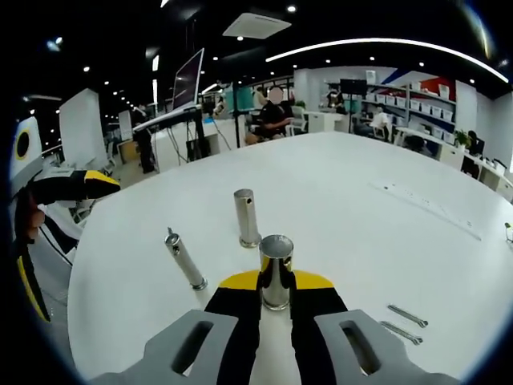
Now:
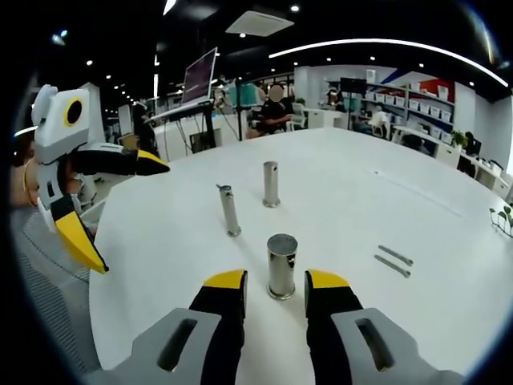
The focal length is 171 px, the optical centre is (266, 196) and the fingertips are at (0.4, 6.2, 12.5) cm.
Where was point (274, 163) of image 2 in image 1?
[248, 193]
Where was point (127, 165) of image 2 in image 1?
[78, 189]
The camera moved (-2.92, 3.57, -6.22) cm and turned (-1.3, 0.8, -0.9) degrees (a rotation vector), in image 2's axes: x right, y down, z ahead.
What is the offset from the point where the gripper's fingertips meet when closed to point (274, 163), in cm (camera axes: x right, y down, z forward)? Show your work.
Match in image 1: (248, 193)
Lens distortion: small
Without the rotation = (248, 193) rotated by (1.3, -0.8, 0.9) degrees = (246, 189)
Disparity in x = 246 − 274 = -28 px
Pixels from centre = 246 − 266 = -20 px
Depth = (focal length × move right − pixels from centre × move ahead) / disparity = (171 × (-2.92) − (-20) × (-6.22)) / (-28) = (-499.32 − 124.4) / (-28) = -623.72 / (-28) = 22.3 cm
Right of the camera = (x − centre x) × depth / focal length = (274 − 266) × 22.3 / 171 = 1.0 cm
Down from the camera = (y − centre y) × depth / focal length = (163 − 196) × 22.3 / 171 = -4.3 cm
From the fingertips = (right, down, depth) − fingertips = (1.0, -4.3, 22.3) − (0.4, 6.2, 12.5) = (0.6, -10.5, 9.8) cm
If I closed now, would that point be between the fingertips? no
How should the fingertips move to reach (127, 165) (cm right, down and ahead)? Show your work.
Match in image 1: (78, 189)
Lens distortion: too large to triangulate
Depth by eye ≈ 14.5 cm
Right of the camera ≈ -16.0 cm
Down from the camera ≈ -3.5 cm
From the fingertips = (right, down, depth) − fingertips = (-16.0, -3.5, 14.5) − (0.4, 6.2, 12.5) = (-16.4, -9.7, 2.0) cm
If I closed now, would that point be between the fingertips? no
